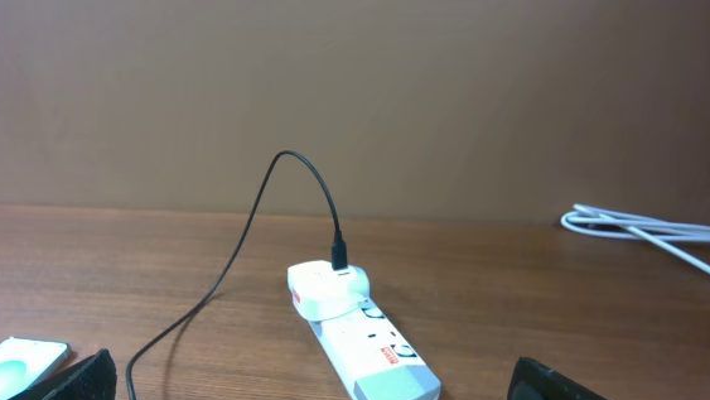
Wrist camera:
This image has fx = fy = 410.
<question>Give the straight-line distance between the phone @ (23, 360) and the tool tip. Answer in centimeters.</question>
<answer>approximately 36.4 centimeters</answer>
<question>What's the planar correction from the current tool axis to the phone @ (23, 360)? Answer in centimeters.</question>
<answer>left by 25.0 centimeters / down by 17.9 centimeters</answer>
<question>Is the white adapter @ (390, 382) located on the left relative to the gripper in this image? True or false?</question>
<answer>false</answer>
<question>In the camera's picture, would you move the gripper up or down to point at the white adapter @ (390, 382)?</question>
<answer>down</answer>
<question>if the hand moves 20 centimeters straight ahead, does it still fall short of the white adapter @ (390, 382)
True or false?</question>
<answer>false</answer>
